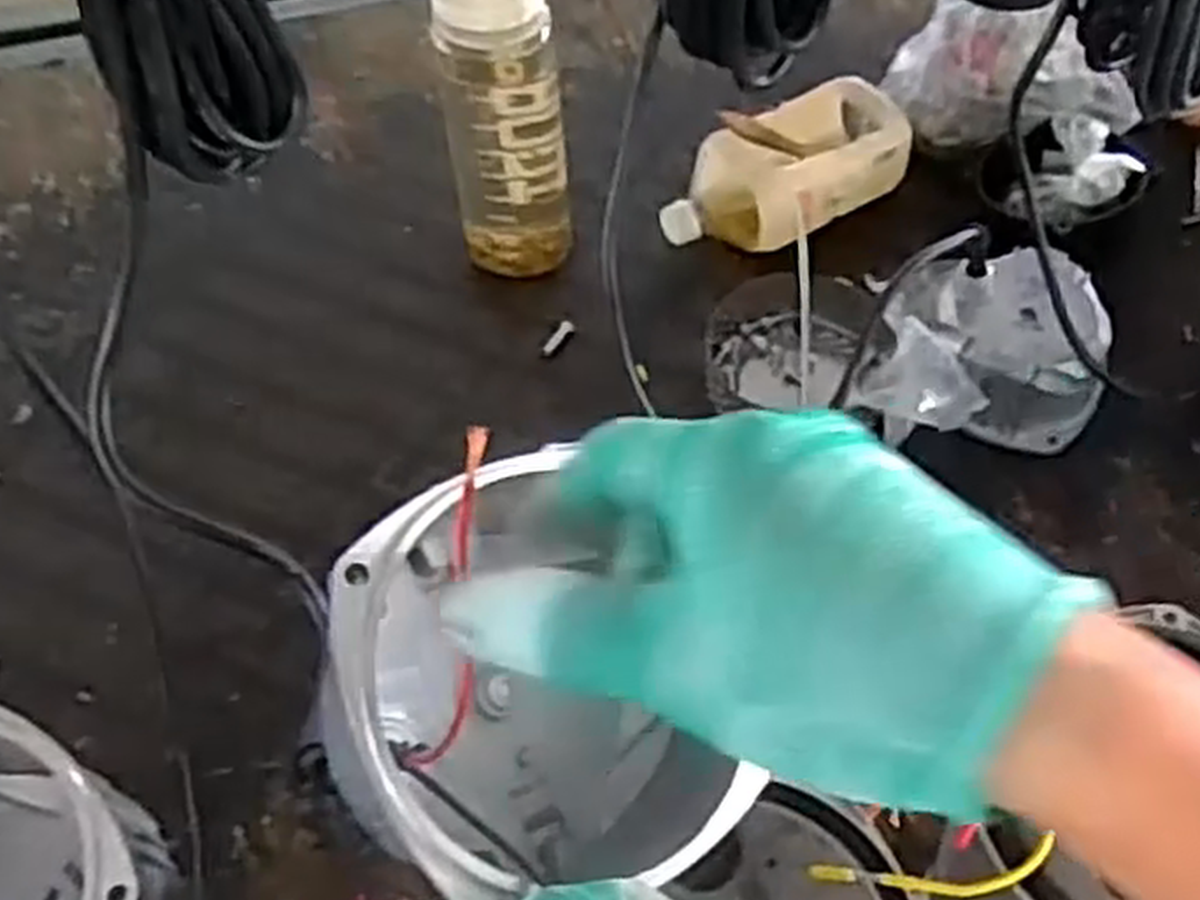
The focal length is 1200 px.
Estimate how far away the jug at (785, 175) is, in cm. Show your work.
Edges: (659, 212), (912, 139)
Physical span ≈ 20.7 cm
Span in pixels = √((912 - 659)² + (212 - 139)²) = 263 px
Distance from the camera = focal length · physical span / span in pixels = 1200 · 20.7 / 263 = 94.4 cm
